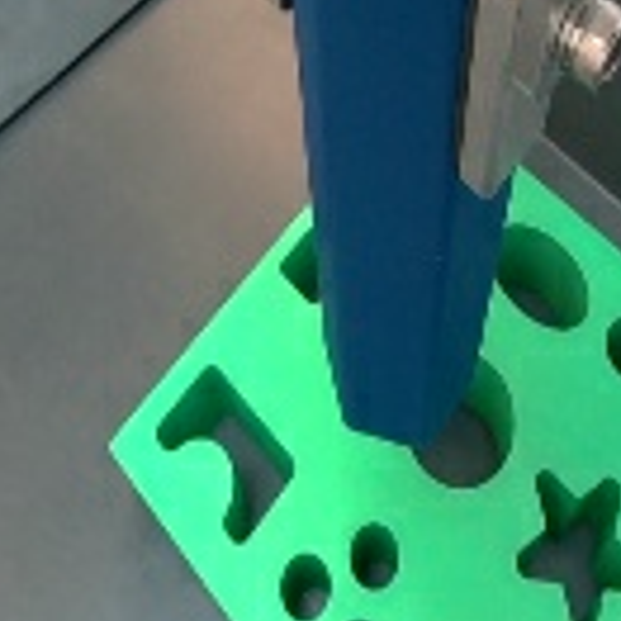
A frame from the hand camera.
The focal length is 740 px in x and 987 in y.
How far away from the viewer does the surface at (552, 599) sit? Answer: Roughly 317 mm.
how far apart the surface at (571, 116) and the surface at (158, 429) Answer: My estimate is 276 mm.
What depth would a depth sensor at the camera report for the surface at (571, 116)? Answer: It's roughly 438 mm from the lens.
